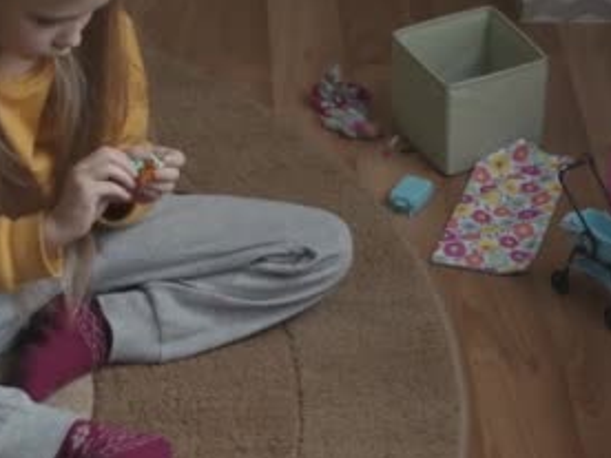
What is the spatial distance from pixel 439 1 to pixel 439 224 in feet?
1.69

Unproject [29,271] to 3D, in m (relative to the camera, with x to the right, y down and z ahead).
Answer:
(-0.24, 0.04, 1.62)

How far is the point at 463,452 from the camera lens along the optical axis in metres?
1.71

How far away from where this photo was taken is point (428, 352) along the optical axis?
1.81m

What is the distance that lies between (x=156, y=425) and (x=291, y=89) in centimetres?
70

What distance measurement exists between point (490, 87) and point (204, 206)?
0.42 m

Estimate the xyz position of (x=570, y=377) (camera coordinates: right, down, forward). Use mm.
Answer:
(267, 150, 1859)

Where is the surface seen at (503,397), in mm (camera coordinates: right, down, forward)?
(197, 167, 1833)

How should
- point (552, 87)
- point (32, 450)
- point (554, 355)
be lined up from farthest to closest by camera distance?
point (552, 87), point (554, 355), point (32, 450)

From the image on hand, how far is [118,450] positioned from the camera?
5.27 feet

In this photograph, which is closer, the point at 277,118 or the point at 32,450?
the point at 32,450

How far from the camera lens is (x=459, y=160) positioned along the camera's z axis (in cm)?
212

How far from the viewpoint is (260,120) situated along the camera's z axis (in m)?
2.17

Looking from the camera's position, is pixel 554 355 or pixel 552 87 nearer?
pixel 554 355

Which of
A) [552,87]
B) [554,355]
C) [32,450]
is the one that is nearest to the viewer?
[32,450]

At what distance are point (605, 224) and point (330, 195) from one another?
304 mm

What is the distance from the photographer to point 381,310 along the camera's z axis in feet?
6.12

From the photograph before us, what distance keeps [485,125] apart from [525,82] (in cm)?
7

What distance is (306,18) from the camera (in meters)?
2.45

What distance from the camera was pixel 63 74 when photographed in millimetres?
1663

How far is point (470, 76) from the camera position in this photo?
2268mm

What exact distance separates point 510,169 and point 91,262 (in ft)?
1.92
